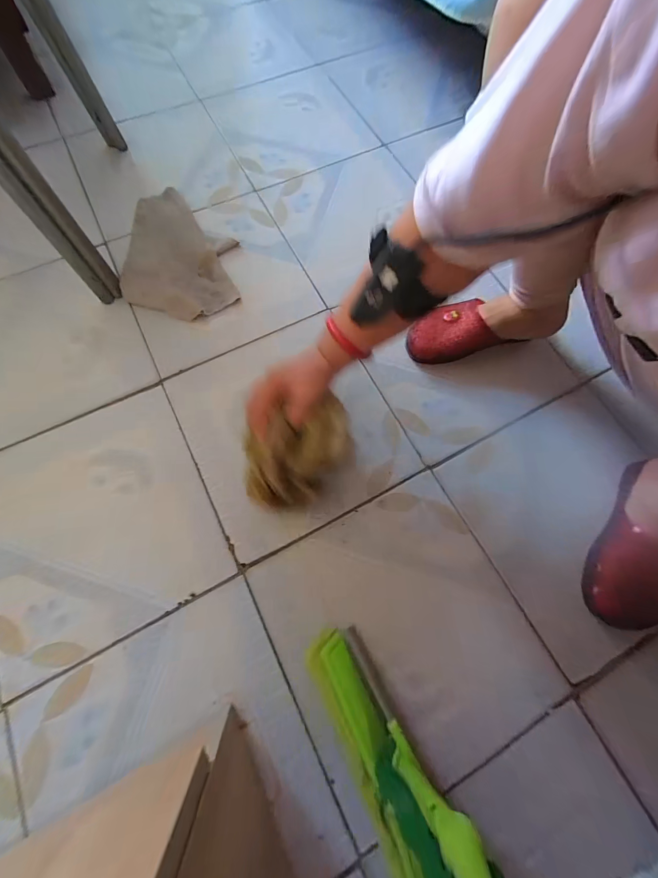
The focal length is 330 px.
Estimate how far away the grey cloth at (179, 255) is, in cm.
57.0
